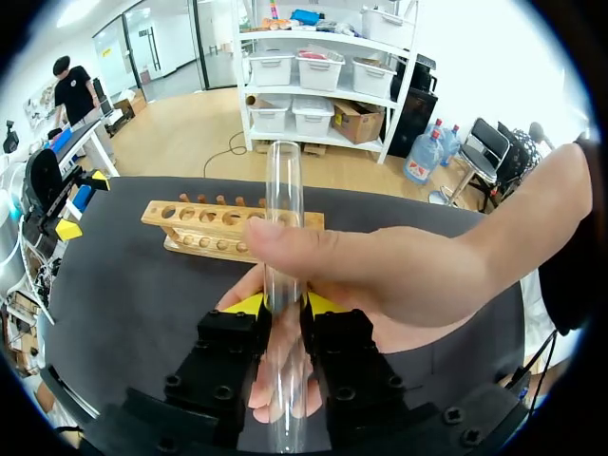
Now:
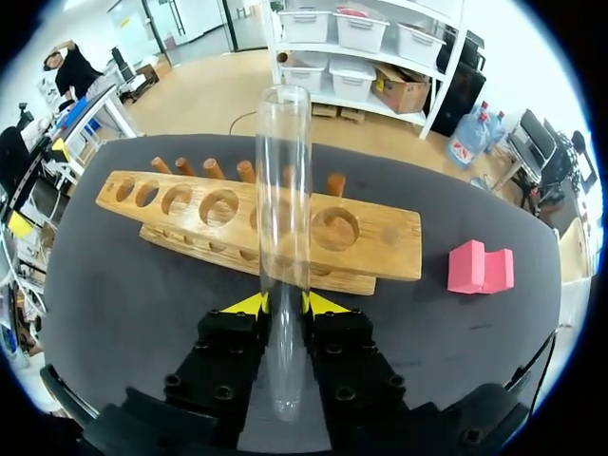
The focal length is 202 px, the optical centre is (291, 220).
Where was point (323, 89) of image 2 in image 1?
[287, 128]
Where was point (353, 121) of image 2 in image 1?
[316, 154]
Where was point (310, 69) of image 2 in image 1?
[275, 110]
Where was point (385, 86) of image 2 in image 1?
[342, 120]
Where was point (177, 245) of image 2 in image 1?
[193, 249]
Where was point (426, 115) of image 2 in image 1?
[382, 141]
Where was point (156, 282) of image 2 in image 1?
[177, 276]
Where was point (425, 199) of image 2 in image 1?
[350, 211]
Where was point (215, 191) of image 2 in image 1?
[227, 213]
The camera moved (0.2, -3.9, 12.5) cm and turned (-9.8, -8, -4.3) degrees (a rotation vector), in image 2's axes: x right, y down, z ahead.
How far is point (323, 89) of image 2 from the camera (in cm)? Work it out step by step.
In image 1: (287, 128)
Lens distortion: too large to triangulate
Depth by eye ≈ 121.9 cm
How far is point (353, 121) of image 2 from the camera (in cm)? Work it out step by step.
In image 1: (316, 154)
Lens distortion: too large to triangulate
Depth by eye ≈ 132.5 cm
